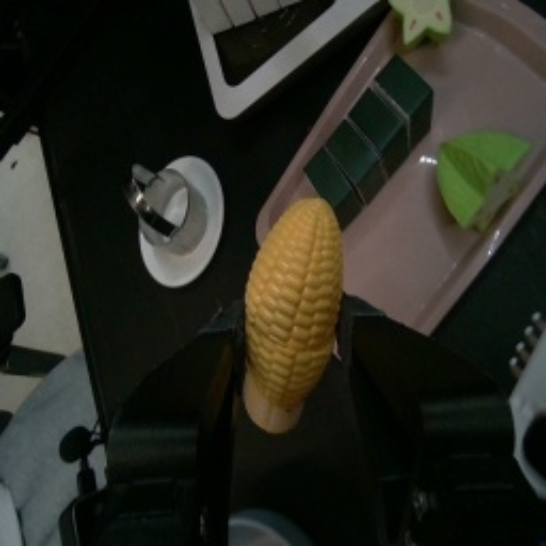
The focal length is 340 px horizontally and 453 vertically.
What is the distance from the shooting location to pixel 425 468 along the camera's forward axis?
0.073m

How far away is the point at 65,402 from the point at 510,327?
65.1 cm

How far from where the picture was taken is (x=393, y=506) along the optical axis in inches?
3.93

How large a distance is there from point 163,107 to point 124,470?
0.405 metres

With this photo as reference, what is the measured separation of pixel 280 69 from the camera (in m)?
0.303

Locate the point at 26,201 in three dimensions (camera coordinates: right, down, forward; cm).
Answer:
(-139.5, -30.8, 187.9)

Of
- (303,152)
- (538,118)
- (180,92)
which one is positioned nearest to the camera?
(538,118)

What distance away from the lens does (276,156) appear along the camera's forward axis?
12.97 inches

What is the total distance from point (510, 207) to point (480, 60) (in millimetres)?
98

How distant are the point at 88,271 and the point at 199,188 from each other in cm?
18.1

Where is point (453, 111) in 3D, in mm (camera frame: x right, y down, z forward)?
(142, -96, 262)

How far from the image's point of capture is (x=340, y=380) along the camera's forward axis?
26.7cm

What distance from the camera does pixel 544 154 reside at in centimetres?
22.7

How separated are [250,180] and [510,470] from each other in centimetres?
29.5

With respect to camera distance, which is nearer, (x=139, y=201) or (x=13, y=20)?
(x=139, y=201)

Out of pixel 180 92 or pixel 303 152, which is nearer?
pixel 303 152

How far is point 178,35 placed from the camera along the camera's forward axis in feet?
1.400

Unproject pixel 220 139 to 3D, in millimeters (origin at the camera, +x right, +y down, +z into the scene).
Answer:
(-56, -110, 364)

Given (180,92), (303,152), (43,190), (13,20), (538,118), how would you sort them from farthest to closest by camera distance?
(43,190) > (13,20) > (180,92) > (303,152) > (538,118)

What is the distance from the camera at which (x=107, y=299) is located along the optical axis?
400mm

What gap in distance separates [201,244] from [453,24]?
0.267 meters

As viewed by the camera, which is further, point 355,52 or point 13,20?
point 13,20

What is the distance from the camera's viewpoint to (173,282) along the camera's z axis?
35.1cm
